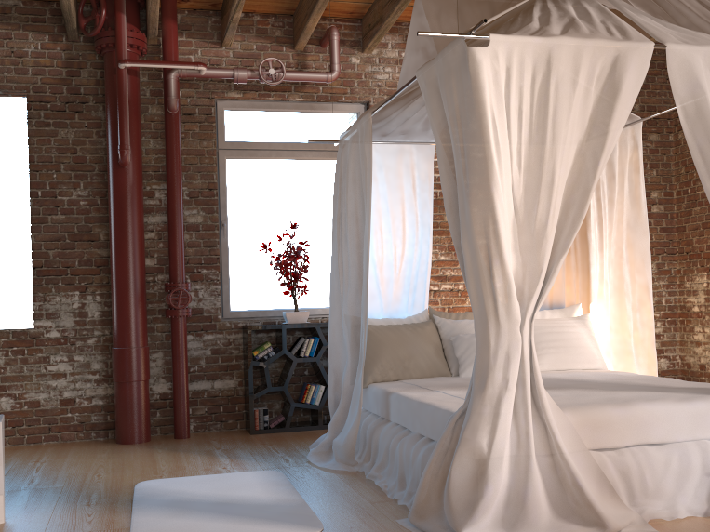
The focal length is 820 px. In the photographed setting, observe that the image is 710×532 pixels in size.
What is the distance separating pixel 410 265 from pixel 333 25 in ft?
7.22

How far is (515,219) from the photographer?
11.6ft

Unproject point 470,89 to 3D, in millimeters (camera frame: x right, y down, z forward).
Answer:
(475, -728, 3433)

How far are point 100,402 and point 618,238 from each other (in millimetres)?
4009

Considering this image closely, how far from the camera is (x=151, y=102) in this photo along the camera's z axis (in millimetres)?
6524

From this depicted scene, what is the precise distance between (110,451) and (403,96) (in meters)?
3.19

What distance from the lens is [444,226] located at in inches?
280

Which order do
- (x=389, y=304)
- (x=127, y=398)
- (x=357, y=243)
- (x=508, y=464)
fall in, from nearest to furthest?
(x=508, y=464), (x=357, y=243), (x=389, y=304), (x=127, y=398)

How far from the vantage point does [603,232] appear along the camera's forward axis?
5807mm

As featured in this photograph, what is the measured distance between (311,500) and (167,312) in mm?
2588

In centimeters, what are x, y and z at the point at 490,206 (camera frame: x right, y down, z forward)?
(56, -24, 338)

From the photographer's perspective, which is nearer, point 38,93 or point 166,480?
point 166,480

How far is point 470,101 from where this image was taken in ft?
11.3

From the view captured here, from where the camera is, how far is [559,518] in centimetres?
335

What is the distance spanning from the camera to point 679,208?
764 cm

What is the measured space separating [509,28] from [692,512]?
2382 millimetres

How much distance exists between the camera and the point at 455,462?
336cm

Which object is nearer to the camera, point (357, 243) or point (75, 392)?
point (357, 243)

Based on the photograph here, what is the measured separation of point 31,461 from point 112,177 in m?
2.12

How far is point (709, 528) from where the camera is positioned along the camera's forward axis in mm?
3408

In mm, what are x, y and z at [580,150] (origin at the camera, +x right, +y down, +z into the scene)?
(973, -500, 3577)

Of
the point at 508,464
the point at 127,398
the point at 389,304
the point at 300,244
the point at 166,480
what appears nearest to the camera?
the point at 508,464
